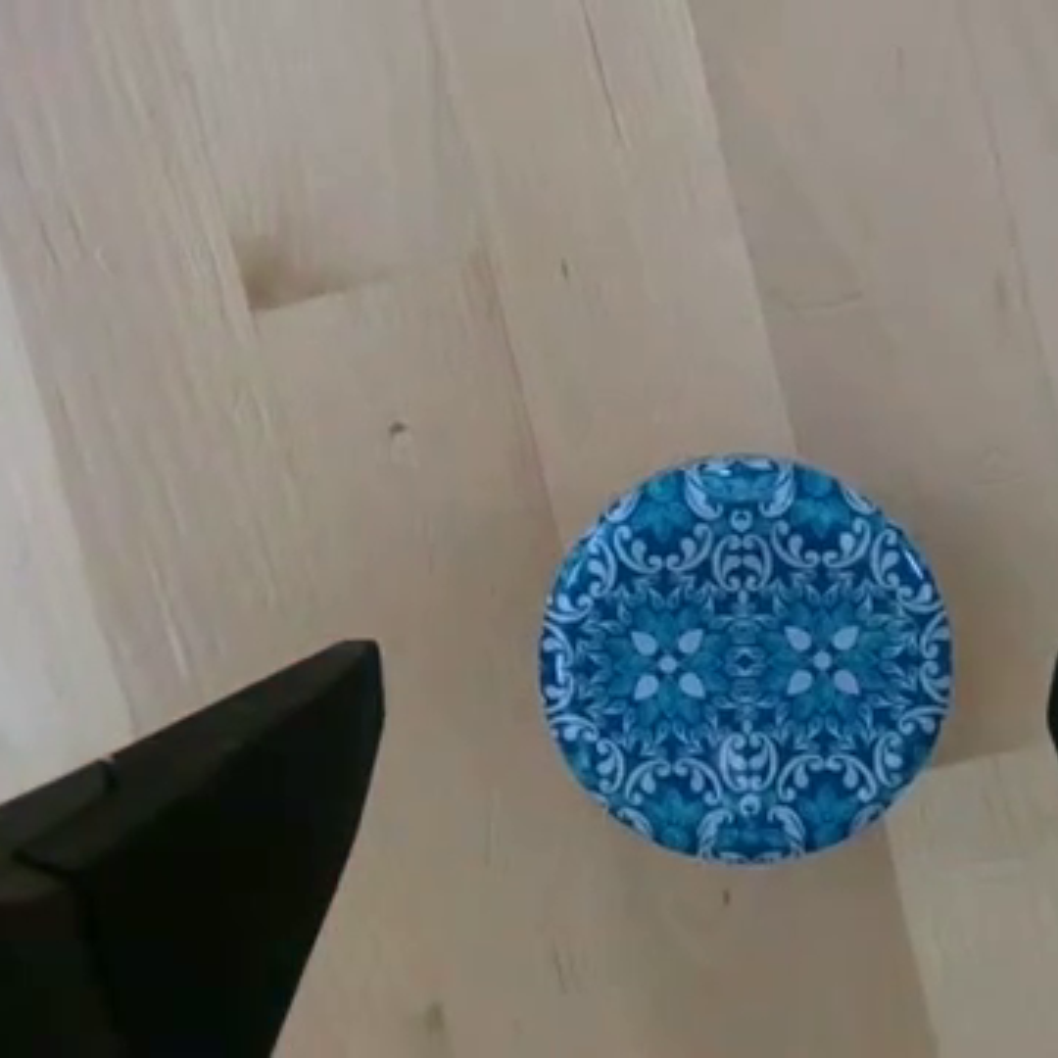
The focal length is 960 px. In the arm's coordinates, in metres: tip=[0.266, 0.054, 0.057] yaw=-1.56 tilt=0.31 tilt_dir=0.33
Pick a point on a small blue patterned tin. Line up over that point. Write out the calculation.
Small blue patterned tin: at (745, 642)
Going straight down, the gripper lands at: (734, 643)
Offset right in the image ≈ 0.002 m
Offset up in the image ≈ 0.001 m
Image right, in the arm's axes = (cos(yaw), sin(yaw)) = (cos(-1.56), sin(-1.56)) = (0.011, -1.000)
Image up, in the arm's axes = (-sin(yaw), cos(yaw)) = (1.000, 0.011)
Move = offset right * image right + offset up * image up = 0.002 * (0.011, -1.000) + 0.001 * (1.000, 0.011) = (0.001, -0.002) m
Goal = tip + move = (0.266, 0.054) + (0.001, -0.002) = (0.267, 0.052) m
Length of the move = sqrt(0.001^2 + (-0.002)^2) = 0.002 m
Lined up before the move (within 0.02 m)? 0.002 < 0.02, so yes
